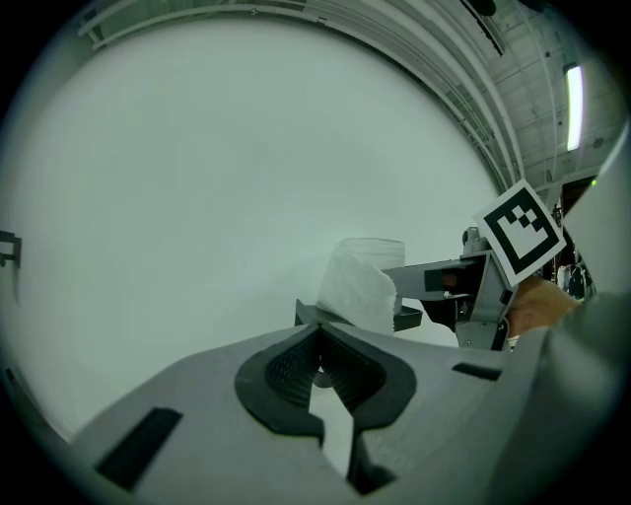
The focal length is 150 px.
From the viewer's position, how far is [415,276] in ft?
0.415

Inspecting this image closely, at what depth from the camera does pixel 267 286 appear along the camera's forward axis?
0.201 m

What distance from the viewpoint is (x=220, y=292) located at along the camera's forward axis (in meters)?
0.179

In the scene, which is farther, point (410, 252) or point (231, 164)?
point (410, 252)

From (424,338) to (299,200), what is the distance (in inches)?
18.25

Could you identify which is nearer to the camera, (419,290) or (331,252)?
(419,290)

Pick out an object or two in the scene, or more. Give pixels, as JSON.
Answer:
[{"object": "toilet paper roll", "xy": [361, 280]}]

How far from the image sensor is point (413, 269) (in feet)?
0.423

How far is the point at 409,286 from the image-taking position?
132 millimetres

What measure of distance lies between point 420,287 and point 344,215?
0.169 metres

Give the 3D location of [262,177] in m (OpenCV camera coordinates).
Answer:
(-0.083, -0.116, 0.209)

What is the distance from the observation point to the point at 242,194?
197mm

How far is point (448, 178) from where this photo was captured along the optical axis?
1.449 feet

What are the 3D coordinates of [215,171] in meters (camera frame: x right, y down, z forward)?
(-0.154, -0.123, 0.184)

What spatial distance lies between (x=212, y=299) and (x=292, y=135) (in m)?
0.300

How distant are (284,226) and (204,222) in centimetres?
11.5

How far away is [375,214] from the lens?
0.276m

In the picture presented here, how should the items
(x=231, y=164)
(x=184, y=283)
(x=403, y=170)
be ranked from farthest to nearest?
(x=403, y=170)
(x=231, y=164)
(x=184, y=283)
